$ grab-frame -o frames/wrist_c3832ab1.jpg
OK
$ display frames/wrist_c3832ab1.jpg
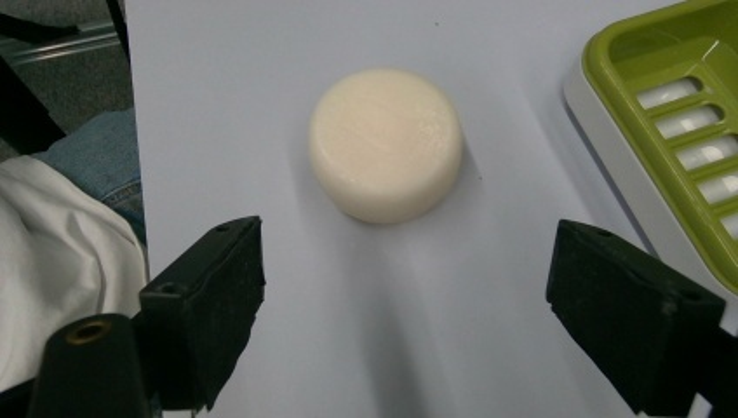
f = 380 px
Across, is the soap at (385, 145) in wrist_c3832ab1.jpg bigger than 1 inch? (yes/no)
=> yes
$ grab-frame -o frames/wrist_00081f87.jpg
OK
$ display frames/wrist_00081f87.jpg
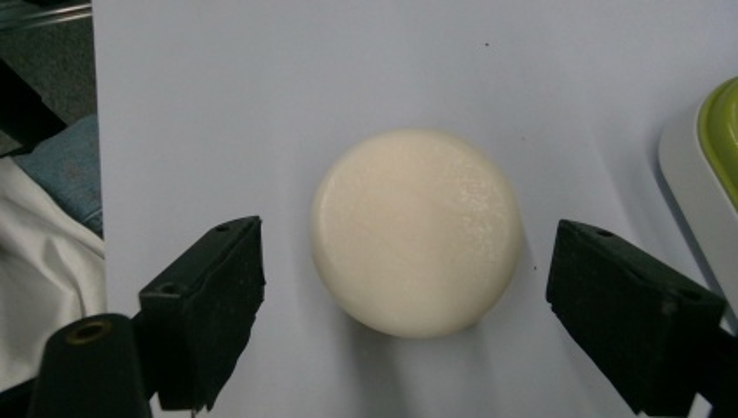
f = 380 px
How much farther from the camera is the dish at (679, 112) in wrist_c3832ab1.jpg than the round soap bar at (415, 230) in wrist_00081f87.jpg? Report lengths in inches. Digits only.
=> 3.0
